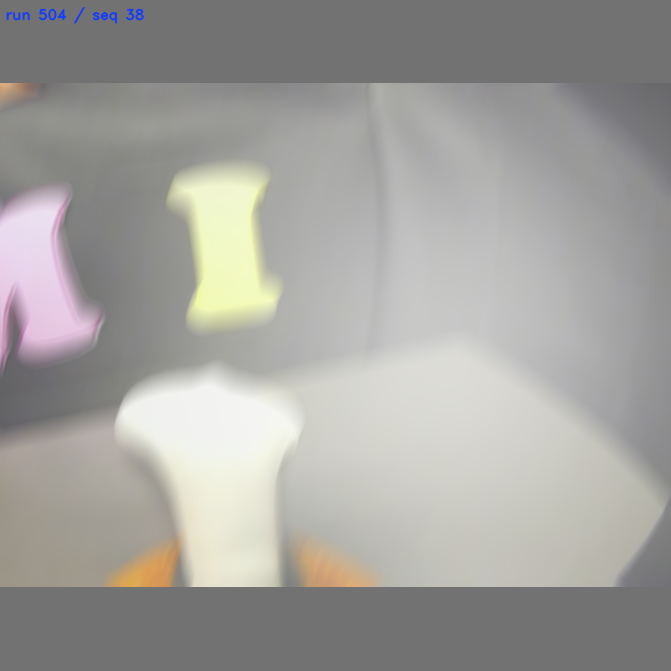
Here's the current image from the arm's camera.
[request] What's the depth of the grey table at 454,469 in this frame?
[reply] roughly 217mm
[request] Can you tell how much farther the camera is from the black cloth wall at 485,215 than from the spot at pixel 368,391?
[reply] roughly 371mm
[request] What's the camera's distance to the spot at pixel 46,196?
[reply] roughly 381mm
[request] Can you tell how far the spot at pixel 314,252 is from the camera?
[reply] roughly 734mm
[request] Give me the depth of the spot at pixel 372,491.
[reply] roughly 195mm
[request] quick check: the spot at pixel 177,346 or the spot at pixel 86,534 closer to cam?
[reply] the spot at pixel 86,534
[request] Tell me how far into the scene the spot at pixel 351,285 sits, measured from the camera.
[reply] roughly 829mm
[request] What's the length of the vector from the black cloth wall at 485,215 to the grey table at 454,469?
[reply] roughly 659mm
